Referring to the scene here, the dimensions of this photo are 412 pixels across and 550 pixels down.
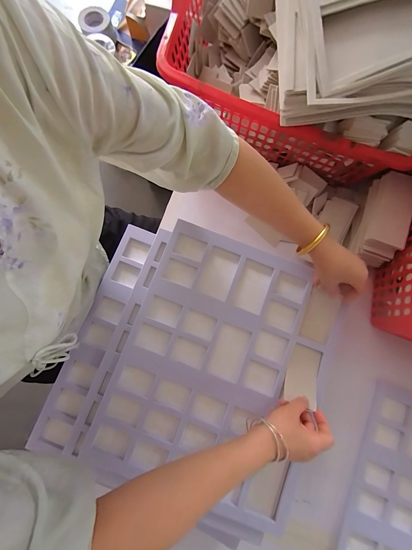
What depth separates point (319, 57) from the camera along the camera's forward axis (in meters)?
0.326

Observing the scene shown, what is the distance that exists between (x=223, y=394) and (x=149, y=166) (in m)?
0.364

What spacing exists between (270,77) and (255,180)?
0.256 meters

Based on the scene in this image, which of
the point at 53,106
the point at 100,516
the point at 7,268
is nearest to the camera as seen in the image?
the point at 53,106

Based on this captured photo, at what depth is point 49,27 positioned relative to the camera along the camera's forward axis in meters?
0.172

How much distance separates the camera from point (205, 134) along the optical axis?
279 mm

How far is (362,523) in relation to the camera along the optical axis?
44.5cm

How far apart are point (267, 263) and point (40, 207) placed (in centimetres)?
34.8

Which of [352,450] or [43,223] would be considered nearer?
[43,223]

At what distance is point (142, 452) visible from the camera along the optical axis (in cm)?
39.0

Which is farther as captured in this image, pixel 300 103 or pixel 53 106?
pixel 300 103

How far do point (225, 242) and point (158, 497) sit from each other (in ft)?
1.195

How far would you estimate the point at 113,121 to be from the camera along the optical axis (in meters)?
0.227

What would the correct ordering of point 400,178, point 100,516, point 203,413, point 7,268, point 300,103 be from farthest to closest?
point 400,178, point 203,413, point 300,103, point 100,516, point 7,268

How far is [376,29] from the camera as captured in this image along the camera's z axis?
0.325 meters

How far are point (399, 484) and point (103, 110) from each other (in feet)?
2.484

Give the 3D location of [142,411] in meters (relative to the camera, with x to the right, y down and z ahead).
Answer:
(-0.104, 0.224, 0.397)

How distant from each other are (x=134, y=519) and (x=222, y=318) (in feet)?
0.881

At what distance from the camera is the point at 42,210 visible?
8.80 inches

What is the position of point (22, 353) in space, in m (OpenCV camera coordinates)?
(-0.188, 0.080, 0.247)

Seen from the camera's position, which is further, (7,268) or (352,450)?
(352,450)

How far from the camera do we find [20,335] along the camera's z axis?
237mm

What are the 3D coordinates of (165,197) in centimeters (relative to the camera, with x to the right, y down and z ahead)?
(-22.6, -43.5, 135.4)
